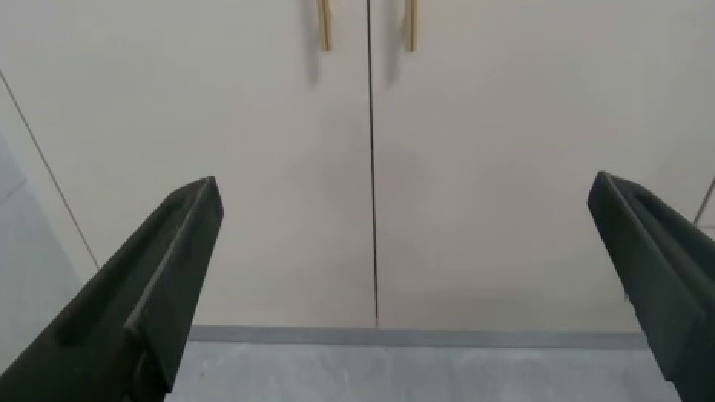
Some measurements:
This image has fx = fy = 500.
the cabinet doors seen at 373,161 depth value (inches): 22.4
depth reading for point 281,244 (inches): 25.4
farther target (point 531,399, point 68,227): point 531,399
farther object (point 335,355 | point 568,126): point 335,355
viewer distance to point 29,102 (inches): 21.0
